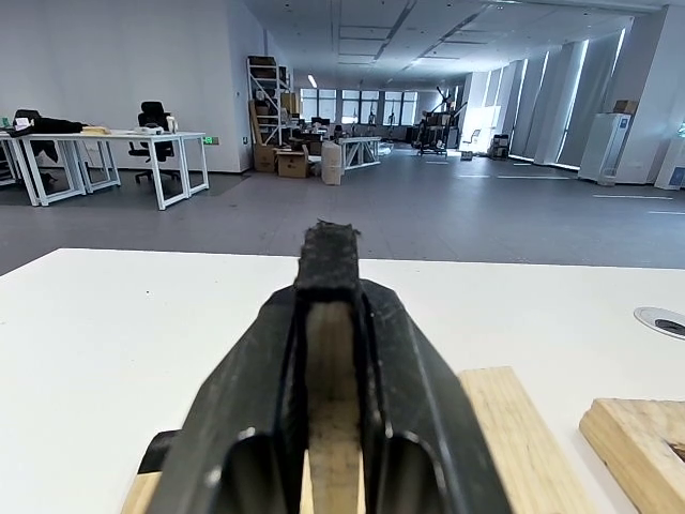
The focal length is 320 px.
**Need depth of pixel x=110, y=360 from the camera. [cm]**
21.5 cm

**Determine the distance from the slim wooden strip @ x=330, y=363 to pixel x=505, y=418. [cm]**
12.7 cm

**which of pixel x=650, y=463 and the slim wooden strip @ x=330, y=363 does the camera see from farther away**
pixel x=650, y=463

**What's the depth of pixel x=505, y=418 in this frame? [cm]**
15.5 cm

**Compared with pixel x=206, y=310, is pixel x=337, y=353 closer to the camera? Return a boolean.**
true

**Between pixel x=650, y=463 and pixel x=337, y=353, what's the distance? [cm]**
16.4 cm

